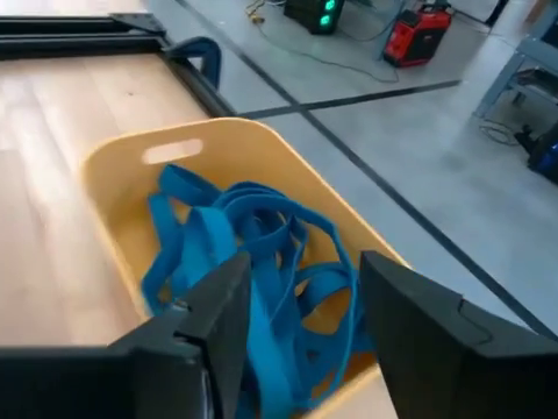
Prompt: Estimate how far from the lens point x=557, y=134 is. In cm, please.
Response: Roughly 217.6cm.

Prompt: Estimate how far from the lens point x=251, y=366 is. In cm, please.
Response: Roughly 18.1cm.

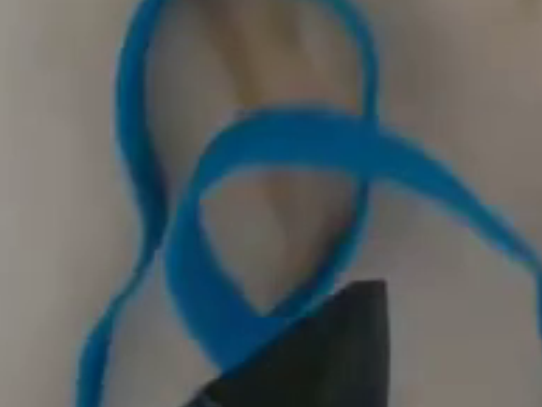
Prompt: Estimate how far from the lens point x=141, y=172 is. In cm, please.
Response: Roughly 19.6cm.

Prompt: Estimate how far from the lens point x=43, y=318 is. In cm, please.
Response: Roughly 21.4cm.

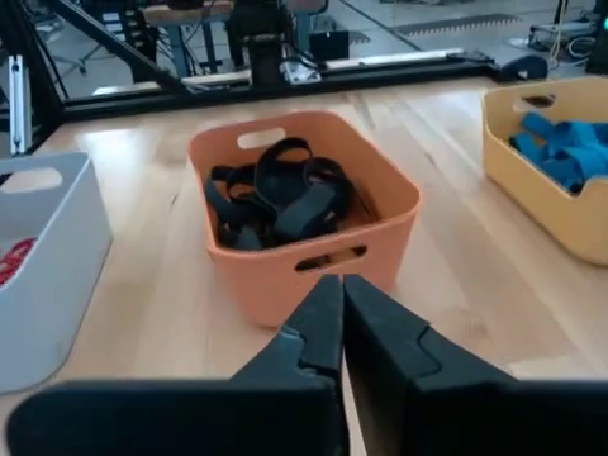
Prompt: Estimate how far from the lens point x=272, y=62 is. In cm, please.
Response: Roughly 65.8cm.

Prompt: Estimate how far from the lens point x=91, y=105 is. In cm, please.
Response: Roughly 67.6cm.

